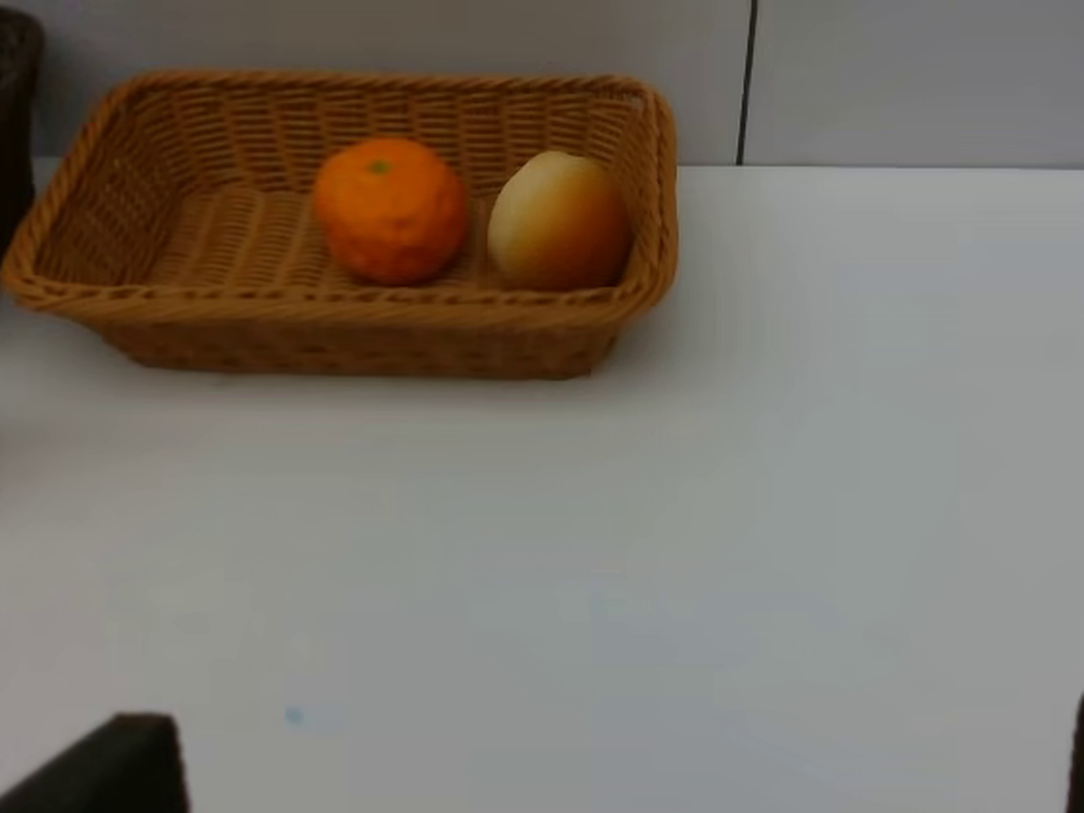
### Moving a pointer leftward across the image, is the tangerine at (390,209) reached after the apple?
yes

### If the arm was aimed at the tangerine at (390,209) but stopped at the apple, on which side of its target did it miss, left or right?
right

